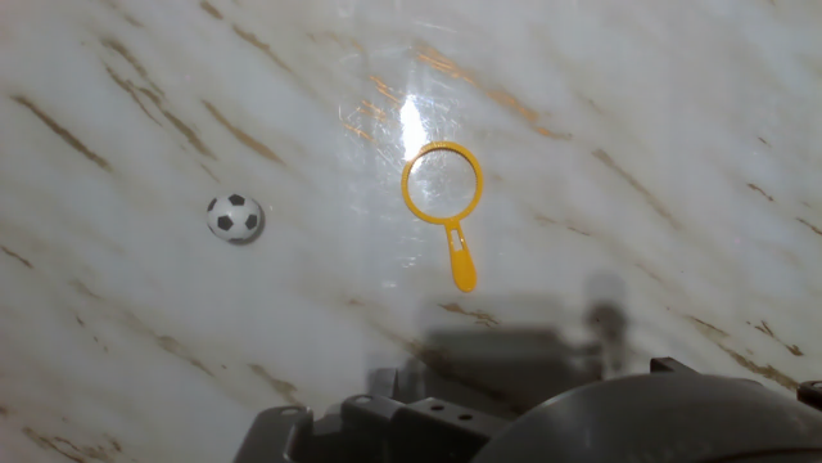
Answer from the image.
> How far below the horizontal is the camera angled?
Approx. 89°
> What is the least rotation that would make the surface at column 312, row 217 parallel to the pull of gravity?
Approx. 90°
